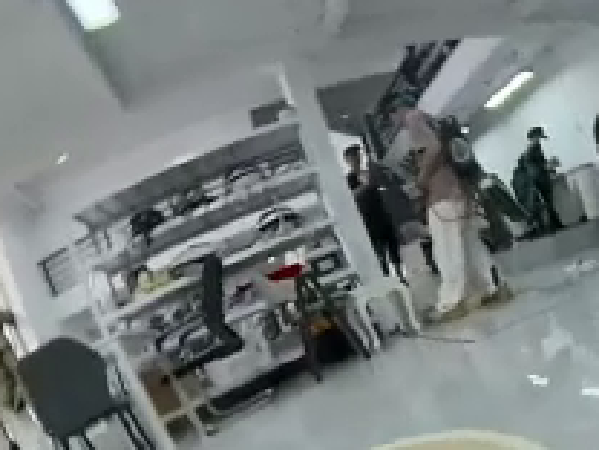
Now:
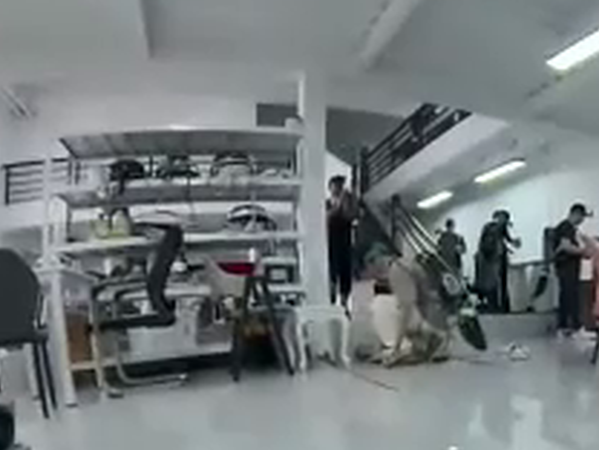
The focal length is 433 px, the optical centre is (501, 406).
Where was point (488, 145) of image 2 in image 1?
[488, 67]
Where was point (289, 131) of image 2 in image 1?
[286, 123]
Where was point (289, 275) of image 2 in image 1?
[336, 262]
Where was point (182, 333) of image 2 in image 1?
[255, 352]
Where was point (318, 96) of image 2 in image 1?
[303, 81]
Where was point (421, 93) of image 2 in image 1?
[403, 38]
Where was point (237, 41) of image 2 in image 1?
[203, 60]
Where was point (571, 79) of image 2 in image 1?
out of view
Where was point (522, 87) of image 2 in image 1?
out of view
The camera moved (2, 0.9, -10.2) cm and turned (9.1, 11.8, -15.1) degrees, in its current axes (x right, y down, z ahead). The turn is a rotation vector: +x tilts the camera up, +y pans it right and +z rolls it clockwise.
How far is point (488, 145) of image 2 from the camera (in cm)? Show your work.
Same point in image 1: (488, 67)
Lens distortion: too large to triangulate
Estimated depth ≈ 532.9 cm
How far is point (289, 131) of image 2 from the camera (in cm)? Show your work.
Same point in image 1: (286, 123)
Lens distortion: too large to triangulate
Estimated depth ≈ 287.6 cm
